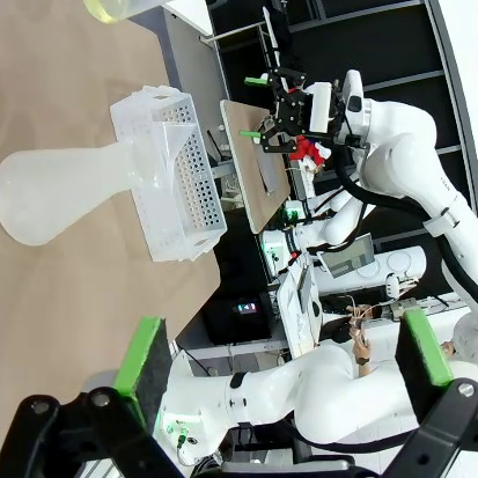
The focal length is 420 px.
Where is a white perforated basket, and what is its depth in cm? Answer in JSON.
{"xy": [196, 212], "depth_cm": 84.8}
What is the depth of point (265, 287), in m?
1.982
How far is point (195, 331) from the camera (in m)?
2.617
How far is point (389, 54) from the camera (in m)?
4.521
